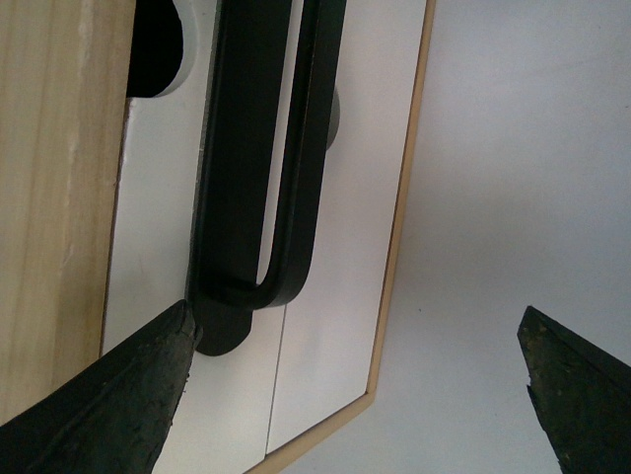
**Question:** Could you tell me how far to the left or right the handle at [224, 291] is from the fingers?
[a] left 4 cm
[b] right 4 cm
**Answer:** a

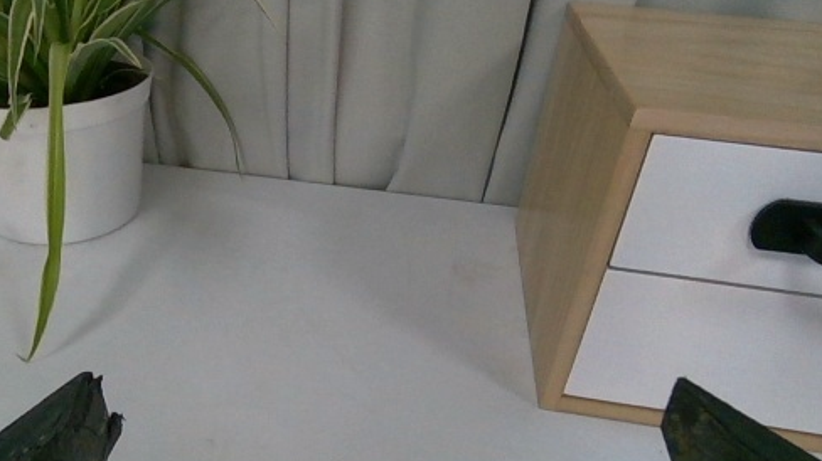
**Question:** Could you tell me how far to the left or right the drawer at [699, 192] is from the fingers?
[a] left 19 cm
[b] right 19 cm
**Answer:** b

